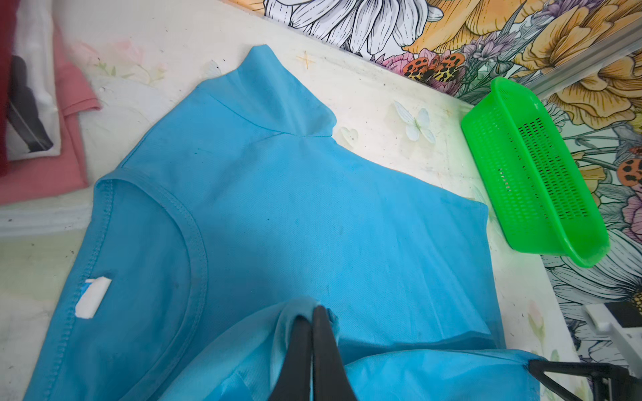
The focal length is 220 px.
- Please report the distance between the lens and the surface at (x=216, y=59). (in millimetres) Tell me briefly.
- It's roughly 291 mm from the lens.
- Measure how far the surface at (x=155, y=238) and the surface at (x=311, y=320) are from each other. (in millimetres) Tell me briefly.
- Best guess: 182 mm.
- Distance of the surface at (x=418, y=352) from the lens, in millimetres? Tell me briefly.
- I'd say 276 mm.
- I want to know how far the surface at (x=311, y=320) is from the camera. (in millimetres) Tell me briefly.
- 84 mm from the camera.
- please estimate depth for the surface at (x=155, y=238)
(in millimetres) Tell me briefly.
- Its depth is about 201 mm.
- Please tell me the depth of the surface at (x=155, y=57) as seen from the camera. (in millimetres) Tell me briefly.
- It's 253 mm away.
